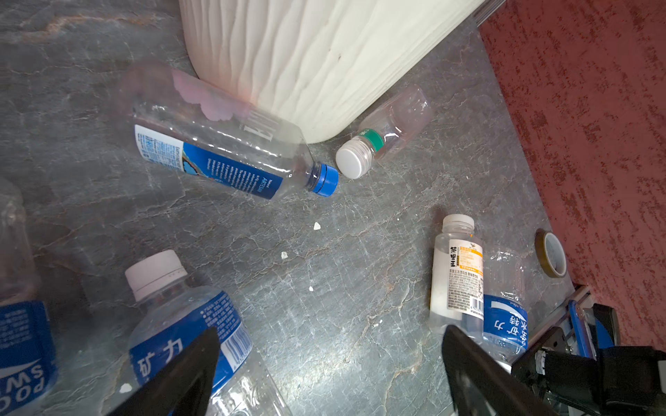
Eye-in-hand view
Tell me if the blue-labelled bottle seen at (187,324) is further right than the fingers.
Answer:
Nope.
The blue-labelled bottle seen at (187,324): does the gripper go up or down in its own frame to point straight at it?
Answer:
It's down.
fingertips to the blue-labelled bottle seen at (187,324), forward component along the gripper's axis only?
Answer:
The blue-labelled bottle seen at (187,324): 1.4 in.
